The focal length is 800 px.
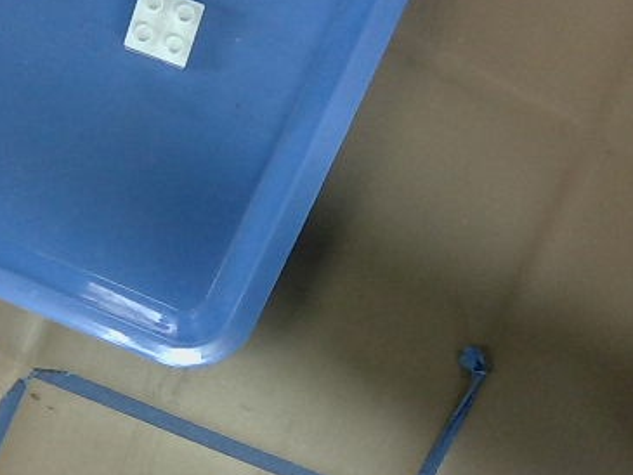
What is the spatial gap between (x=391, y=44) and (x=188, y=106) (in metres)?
0.114

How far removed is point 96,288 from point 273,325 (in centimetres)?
10.0

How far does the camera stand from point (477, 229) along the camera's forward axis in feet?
1.527

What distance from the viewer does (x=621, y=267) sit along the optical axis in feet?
1.597

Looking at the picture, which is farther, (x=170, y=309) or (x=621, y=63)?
(x=621, y=63)

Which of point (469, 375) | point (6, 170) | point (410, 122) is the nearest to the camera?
point (6, 170)

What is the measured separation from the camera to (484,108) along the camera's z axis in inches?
17.93

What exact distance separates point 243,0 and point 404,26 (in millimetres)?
88

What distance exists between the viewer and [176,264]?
1.420ft

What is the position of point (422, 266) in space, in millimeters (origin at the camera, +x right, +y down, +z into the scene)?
(59, 16, 462)

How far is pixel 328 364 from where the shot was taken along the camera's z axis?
460 millimetres

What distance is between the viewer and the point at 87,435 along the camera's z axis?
43.8 centimetres

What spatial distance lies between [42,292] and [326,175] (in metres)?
0.163

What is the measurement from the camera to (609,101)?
0.469 metres

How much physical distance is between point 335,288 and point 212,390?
0.296 ft

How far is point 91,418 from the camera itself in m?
0.438

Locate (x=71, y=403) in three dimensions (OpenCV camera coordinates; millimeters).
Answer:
(-135, 92, 434)

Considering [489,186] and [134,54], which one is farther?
[489,186]

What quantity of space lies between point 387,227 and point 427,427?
122 mm

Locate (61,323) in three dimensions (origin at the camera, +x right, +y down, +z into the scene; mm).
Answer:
(-128, 43, 395)

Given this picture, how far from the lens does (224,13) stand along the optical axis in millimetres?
418

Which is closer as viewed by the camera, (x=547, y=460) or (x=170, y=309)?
(x=170, y=309)

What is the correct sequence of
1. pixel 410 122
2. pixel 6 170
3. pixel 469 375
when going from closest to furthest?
pixel 6 170
pixel 410 122
pixel 469 375
